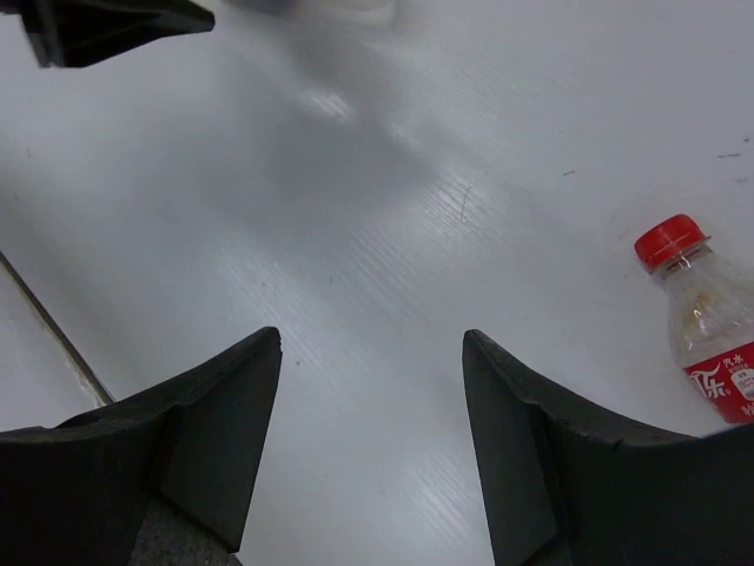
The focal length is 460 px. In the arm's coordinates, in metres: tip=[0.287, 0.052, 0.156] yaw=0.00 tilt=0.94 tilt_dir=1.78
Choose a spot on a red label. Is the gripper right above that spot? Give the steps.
Red label: at (723, 377)
Spot straight below the gripper: (443, 320)
Offset right in the picture ≈ 0.135 m
Offset up in the picture ≈ -0.023 m
Picture right, in the arm's axes = (cos(yaw), sin(yaw)) = (cos(0.00), sin(0.00)) = (1.000, 0.000)
Picture up, in the arm's axes = (-sin(yaw), cos(yaw)) = (0.000, 1.000)
Move = offset right · picture right + offset up · picture up = 0.135 · (1.000, 0.000) + (-0.023) · (0.000, 1.000) = (0.135, -0.023) m
Target = tip + move = (0.287, 0.052) + (0.135, -0.023) = (0.422, 0.029) m
Length of the move = √(0.135² + (-0.023)²) = 0.137 m
Lined up (within 0.02 m)? 0.137 ≥ 0.02, so no
